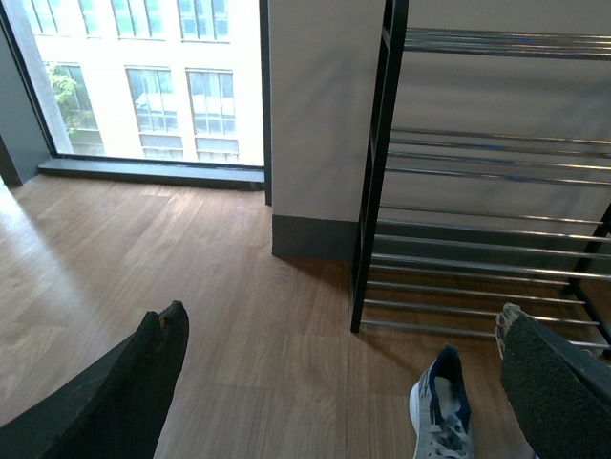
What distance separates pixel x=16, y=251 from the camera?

969 millimetres

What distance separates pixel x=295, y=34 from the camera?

650 millimetres

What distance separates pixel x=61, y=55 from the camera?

1280 millimetres

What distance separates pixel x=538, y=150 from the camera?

682 millimetres

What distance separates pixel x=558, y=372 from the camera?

76 millimetres

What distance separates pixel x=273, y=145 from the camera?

799 millimetres

